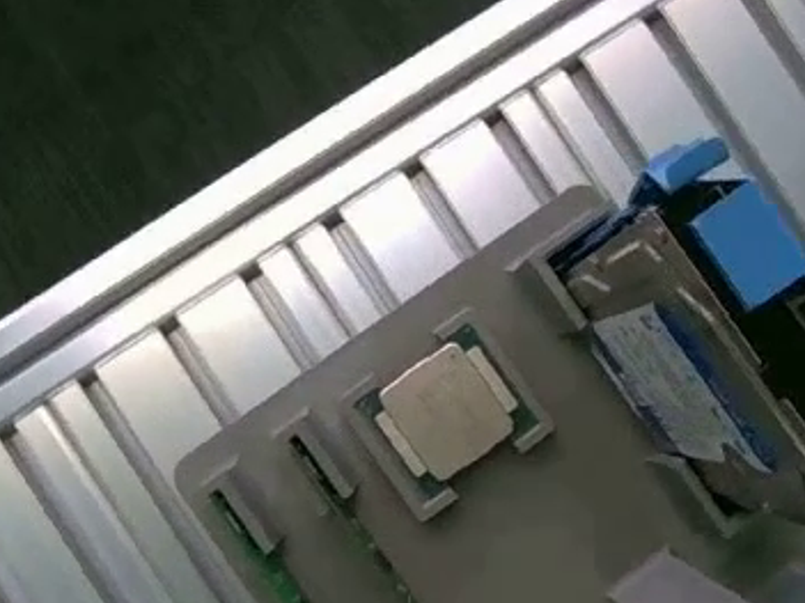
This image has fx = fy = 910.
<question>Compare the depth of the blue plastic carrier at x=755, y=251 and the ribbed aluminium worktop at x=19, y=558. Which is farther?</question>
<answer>The ribbed aluminium worktop is more distant.</answer>
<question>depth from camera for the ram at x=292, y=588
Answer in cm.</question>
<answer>The camera is 35.2 cm from the ram at x=292, y=588.</answer>
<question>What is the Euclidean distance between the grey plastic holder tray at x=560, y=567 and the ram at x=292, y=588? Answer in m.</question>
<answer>Best guess: 0.107 m.</answer>
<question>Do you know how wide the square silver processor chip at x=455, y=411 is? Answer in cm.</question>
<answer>Maybe 4.9 cm.</answer>
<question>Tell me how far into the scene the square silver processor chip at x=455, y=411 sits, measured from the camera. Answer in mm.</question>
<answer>Estimated at 350 mm.</answer>
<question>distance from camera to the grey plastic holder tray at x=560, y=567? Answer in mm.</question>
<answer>It's 362 mm away.</answer>
